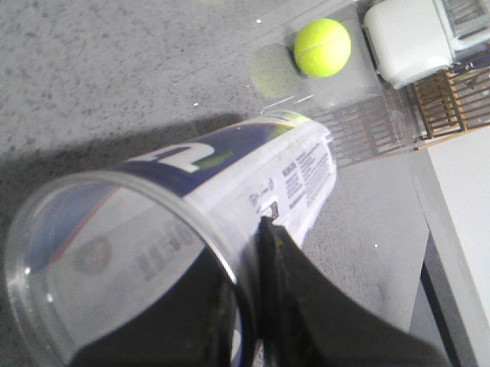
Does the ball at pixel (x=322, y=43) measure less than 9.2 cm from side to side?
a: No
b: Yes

b

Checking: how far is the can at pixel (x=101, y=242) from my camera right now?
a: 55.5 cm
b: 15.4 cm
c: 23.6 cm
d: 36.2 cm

b

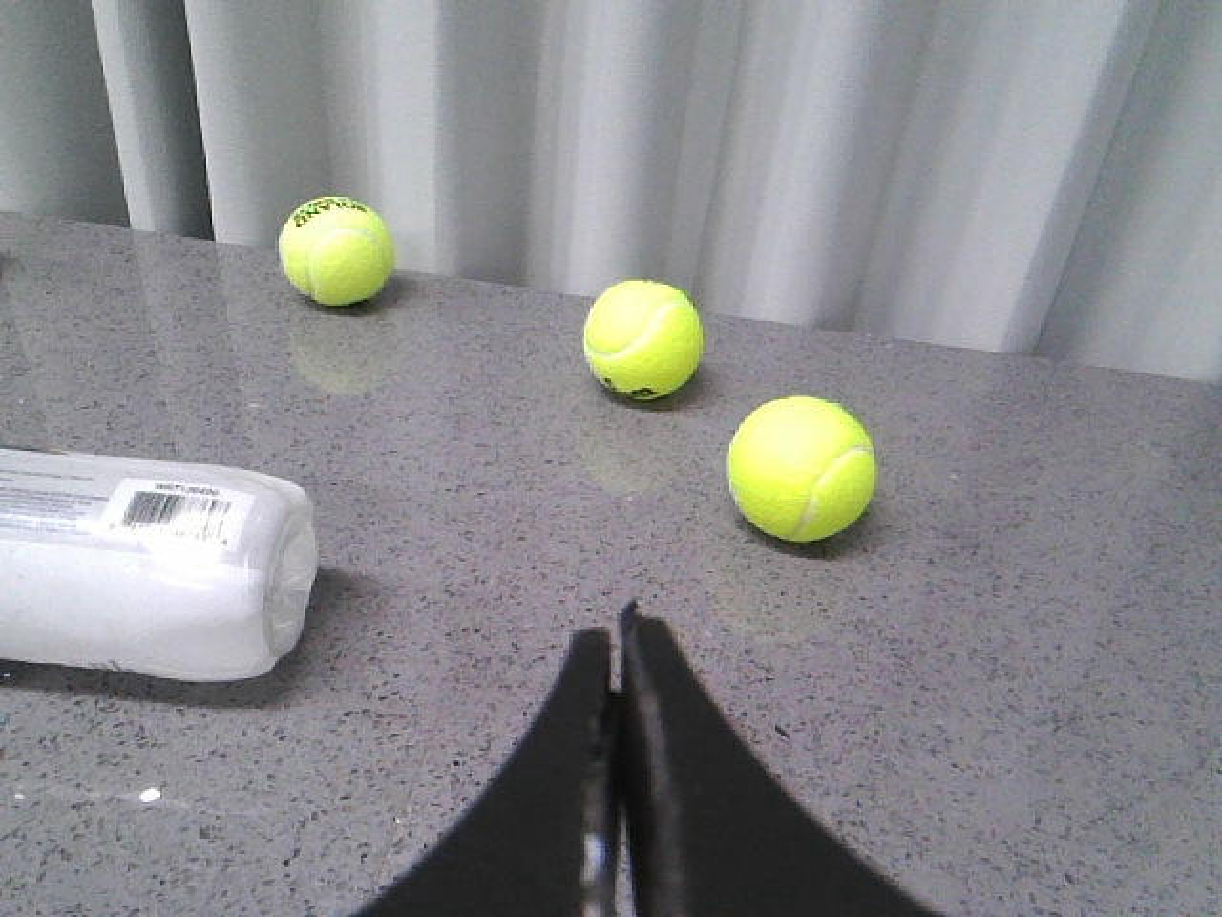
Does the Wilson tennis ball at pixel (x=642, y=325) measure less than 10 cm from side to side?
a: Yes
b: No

a

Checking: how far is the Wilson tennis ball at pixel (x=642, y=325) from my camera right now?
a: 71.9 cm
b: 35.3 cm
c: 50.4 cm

c

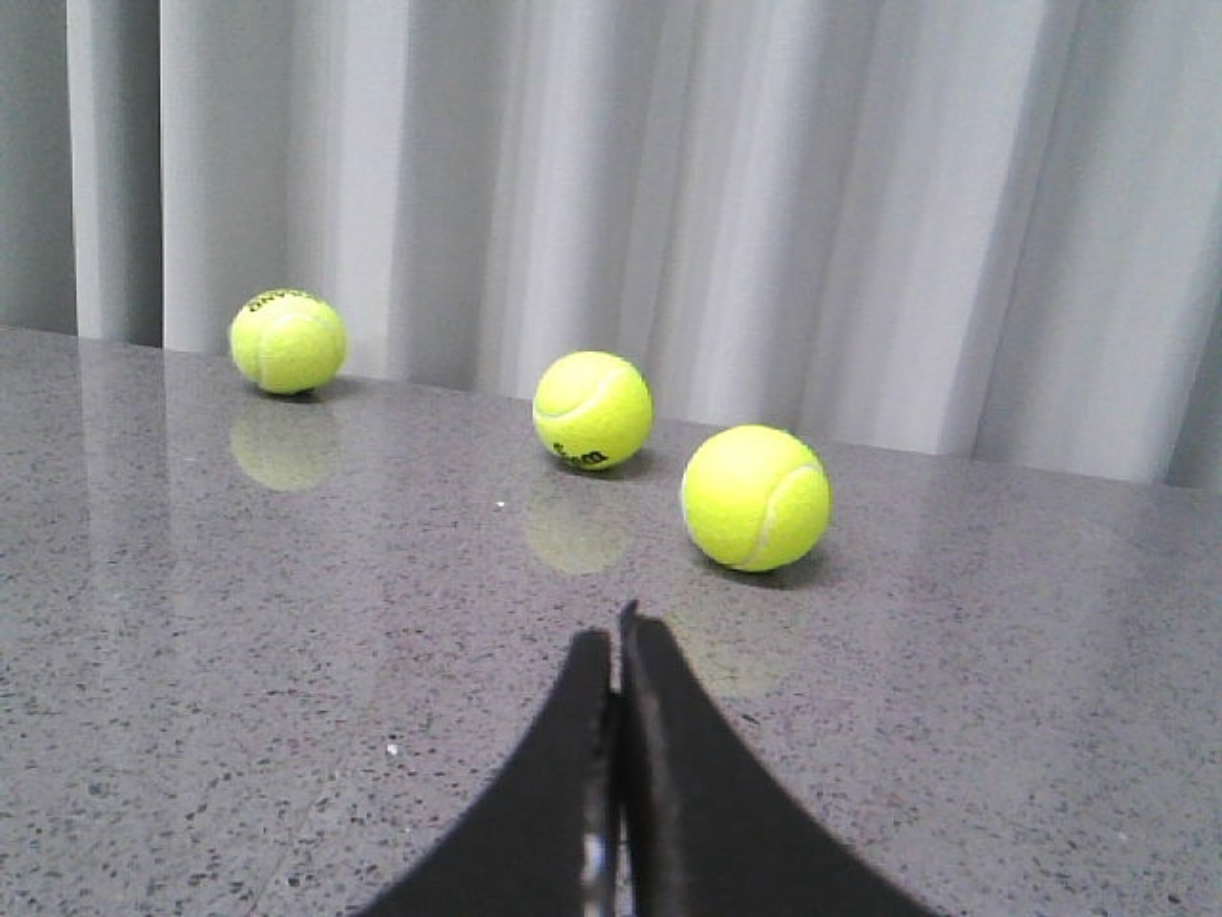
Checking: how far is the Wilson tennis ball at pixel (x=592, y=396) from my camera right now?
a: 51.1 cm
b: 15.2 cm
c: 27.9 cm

a

